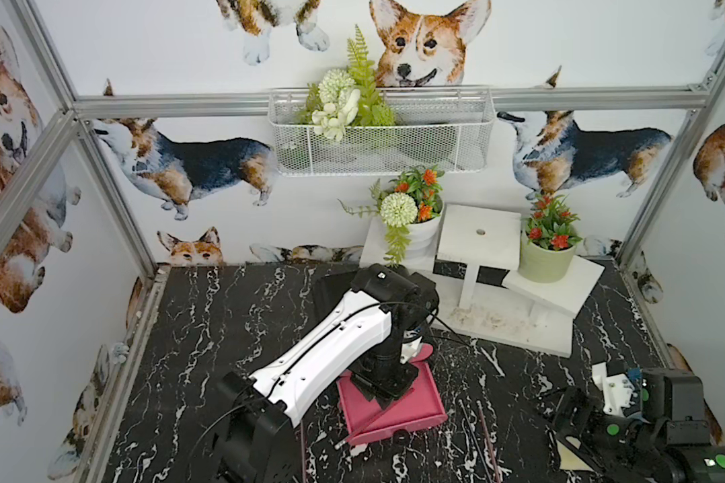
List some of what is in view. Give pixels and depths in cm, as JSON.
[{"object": "red pencil right group", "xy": [492, 459], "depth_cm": 91.7}, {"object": "green fern with white flowers", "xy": [342, 99], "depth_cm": 80.2}, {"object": "green pot red flowers", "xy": [549, 237], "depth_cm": 90.7}, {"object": "white wire basket", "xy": [441, 122], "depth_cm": 95.5}]
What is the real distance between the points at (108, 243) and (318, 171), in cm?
56.5
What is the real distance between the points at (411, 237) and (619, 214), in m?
0.57
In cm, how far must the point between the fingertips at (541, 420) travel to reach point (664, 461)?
22.2
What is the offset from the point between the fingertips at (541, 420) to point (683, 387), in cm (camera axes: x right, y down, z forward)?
9.8, -8.1, -19.1
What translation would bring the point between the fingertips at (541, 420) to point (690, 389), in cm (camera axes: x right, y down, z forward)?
10.6, -7.8, -19.0
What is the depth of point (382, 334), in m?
0.62
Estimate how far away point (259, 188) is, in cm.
111.0
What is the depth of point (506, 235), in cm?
97.3
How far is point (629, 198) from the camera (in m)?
1.15
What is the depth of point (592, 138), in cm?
103.8
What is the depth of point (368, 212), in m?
0.93
